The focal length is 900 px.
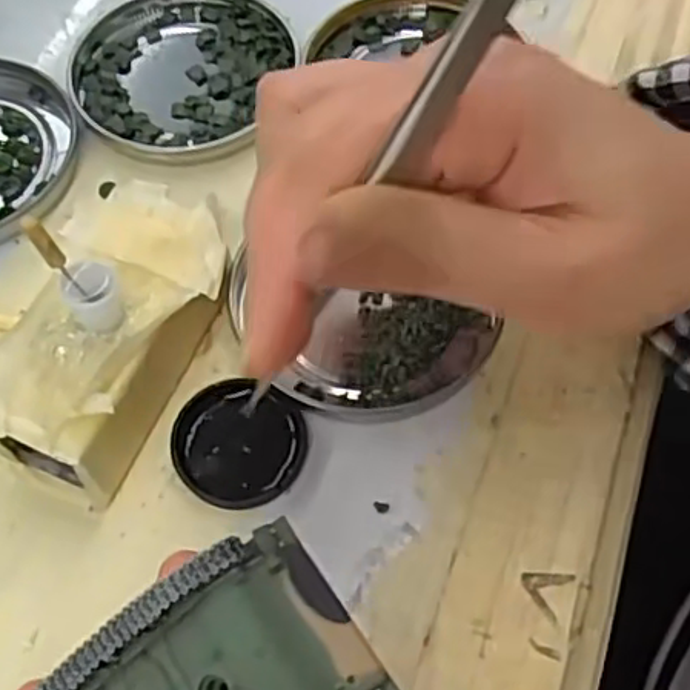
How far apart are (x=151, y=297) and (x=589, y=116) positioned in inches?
4.74

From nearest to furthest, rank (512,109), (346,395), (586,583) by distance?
(512,109)
(586,583)
(346,395)

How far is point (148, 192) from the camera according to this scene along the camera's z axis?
25.4 centimetres

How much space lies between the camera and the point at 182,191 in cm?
29.8

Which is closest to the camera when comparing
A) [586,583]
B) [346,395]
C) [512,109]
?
[512,109]

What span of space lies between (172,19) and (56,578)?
0.208 metres

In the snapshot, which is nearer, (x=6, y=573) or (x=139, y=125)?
(x=6, y=573)

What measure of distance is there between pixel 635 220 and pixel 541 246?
0.067ft

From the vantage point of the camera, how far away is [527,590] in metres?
0.231

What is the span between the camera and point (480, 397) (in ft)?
0.835

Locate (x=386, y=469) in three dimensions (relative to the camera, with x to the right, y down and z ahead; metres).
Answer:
(0.011, 0.034, 0.247)

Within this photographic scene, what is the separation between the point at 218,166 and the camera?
0.296 m

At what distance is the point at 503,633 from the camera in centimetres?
22.6

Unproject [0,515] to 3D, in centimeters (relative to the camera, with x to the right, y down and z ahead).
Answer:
(-9.2, 4.6, 24.1)

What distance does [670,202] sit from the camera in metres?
0.186

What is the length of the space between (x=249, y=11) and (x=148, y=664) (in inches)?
9.39

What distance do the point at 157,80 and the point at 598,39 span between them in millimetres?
158

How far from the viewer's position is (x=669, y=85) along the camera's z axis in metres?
0.238

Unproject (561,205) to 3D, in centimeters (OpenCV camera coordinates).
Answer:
(4.5, -2.9, 18.5)

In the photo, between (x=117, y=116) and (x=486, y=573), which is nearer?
(x=486, y=573)

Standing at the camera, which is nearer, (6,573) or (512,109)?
(512,109)

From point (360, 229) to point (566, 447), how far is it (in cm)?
11.5

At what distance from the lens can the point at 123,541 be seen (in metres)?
0.238
